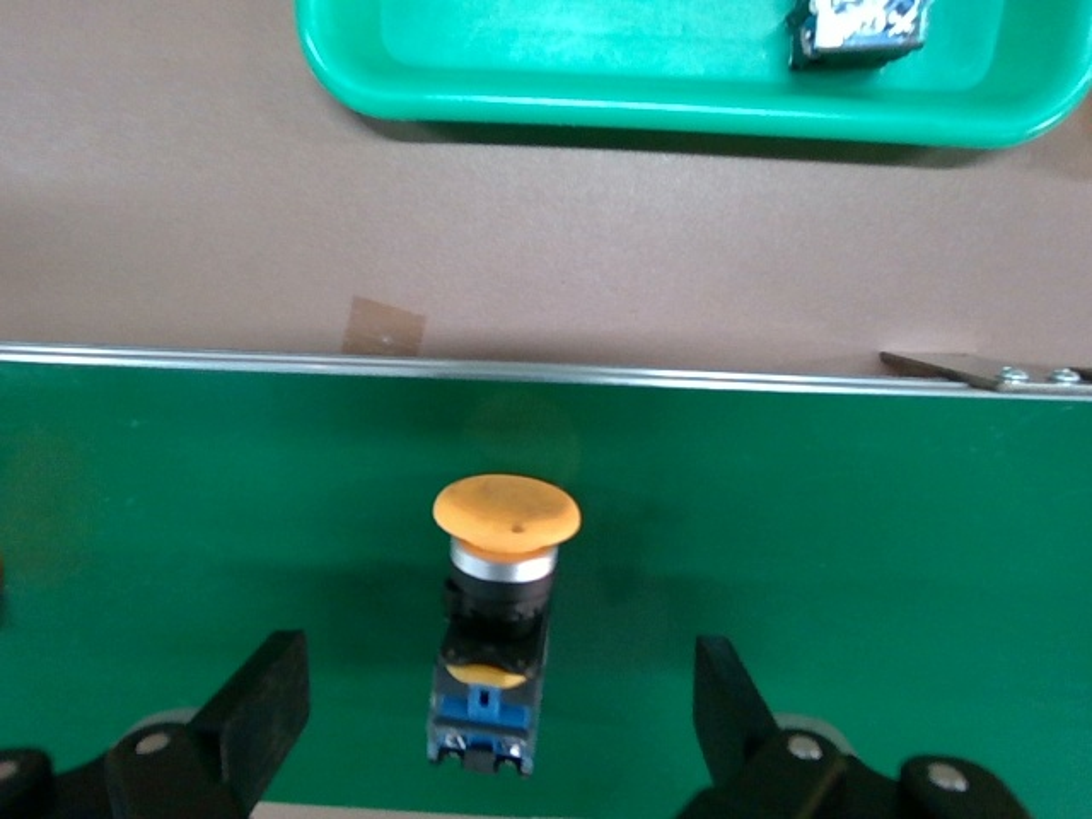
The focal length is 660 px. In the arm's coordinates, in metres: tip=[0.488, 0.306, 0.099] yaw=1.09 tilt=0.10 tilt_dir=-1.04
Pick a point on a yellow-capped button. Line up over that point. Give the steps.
Yellow-capped button: at (499, 615)
Going straight down, the gripper lands at: (506, 652)
Gap right in the picture ≈ -0.002 m
Gap up in the picture ≈ 0.008 m
Picture right, in the arm's axes = (cos(yaw), sin(yaw)) = (cos(1.09), sin(1.09)) = (0.462, 0.887)
Picture up, in the arm's axes = (-sin(yaw), cos(yaw)) = (-0.887, 0.462)
Move = gap right × picture right + gap up × picture up = -0.002 × (0.462, 0.887) + 0.008 × (-0.887, 0.462) = (-0.008, 0.002) m
Target = tip + move = (0.488, 0.306) + (-0.008, 0.002) = (0.480, 0.308) m
Length of the move = √((-0.008)² + 0.002²) = 0.008 m
Lined up before moving (within 0.02 m)? 0.008 < 0.02, so yes
